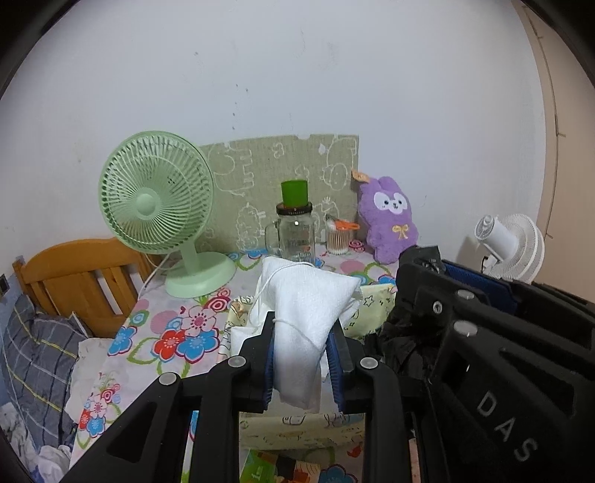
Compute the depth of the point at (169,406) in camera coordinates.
49 mm, roughly.
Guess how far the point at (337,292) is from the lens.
Looks like 110 mm.
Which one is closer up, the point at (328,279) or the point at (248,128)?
The point at (328,279), it seems.
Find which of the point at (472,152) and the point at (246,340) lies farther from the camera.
The point at (472,152) is the more distant one.
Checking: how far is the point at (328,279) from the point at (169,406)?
It comes to 92 mm.
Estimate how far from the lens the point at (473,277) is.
It's about 96 mm away.
